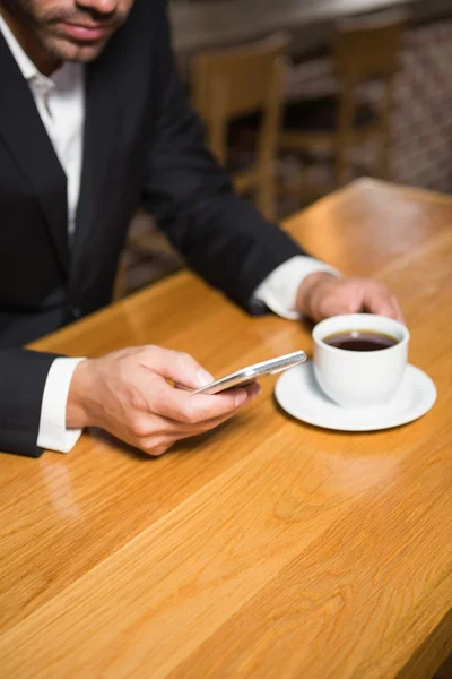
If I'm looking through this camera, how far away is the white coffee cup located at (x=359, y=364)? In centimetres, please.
114.9 cm.

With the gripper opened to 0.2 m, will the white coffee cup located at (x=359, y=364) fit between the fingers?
Yep.

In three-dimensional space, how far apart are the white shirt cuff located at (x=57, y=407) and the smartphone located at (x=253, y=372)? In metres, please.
Approximately 0.231 m.

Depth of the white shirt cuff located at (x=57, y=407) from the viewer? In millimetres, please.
About 1193 mm.

